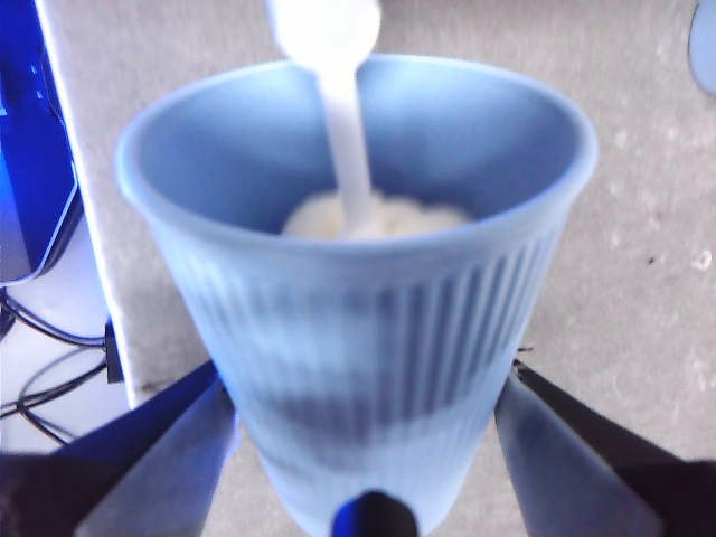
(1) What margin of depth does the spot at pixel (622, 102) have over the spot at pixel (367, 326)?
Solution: 152mm
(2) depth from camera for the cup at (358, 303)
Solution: 65mm
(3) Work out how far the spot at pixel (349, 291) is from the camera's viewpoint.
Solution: 64mm
